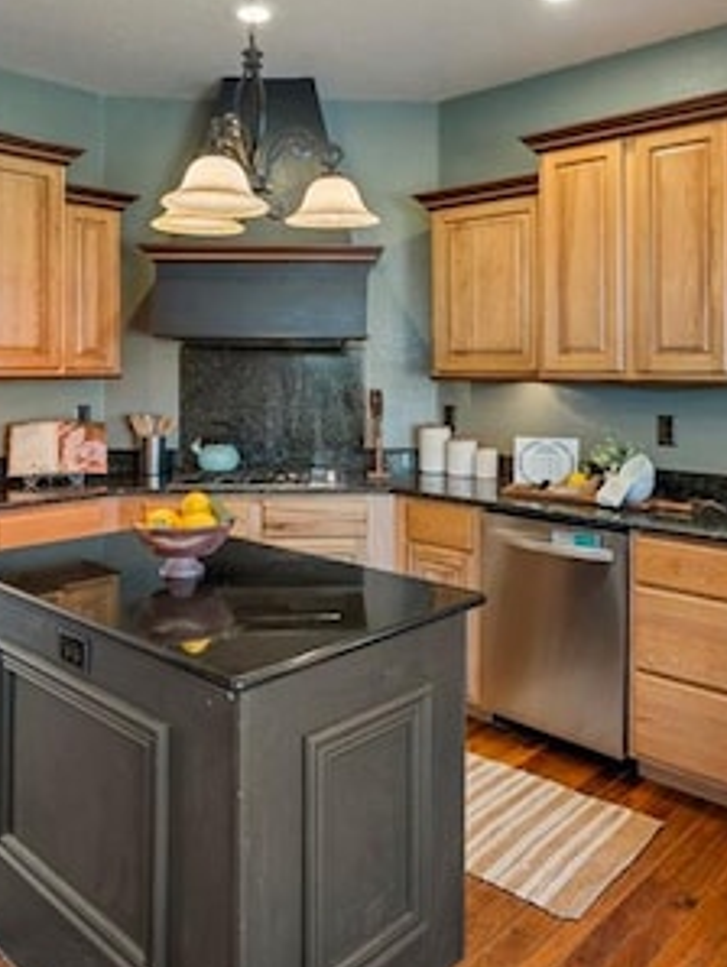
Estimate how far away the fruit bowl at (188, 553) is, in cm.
207.1
